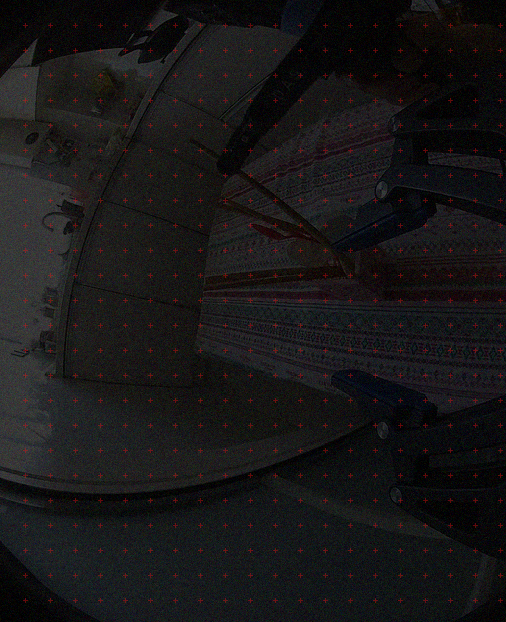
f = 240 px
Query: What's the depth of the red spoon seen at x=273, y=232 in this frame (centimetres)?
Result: 26.4 cm
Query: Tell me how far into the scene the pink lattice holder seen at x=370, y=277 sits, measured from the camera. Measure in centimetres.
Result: 27.2 cm
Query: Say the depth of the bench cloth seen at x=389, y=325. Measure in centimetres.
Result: 29.8 cm
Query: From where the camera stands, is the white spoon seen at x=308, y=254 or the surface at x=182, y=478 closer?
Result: the surface at x=182, y=478
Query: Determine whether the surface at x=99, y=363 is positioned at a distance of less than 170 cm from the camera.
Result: yes
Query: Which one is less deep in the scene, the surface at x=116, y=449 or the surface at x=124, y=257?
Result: the surface at x=116, y=449
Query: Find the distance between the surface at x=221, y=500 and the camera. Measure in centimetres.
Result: 18.4 cm
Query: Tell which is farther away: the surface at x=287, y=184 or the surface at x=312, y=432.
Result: the surface at x=287, y=184
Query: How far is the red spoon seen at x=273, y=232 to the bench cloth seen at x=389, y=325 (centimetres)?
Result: 19.5 cm
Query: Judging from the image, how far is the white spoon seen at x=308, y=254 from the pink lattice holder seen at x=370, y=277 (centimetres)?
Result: 8.1 cm
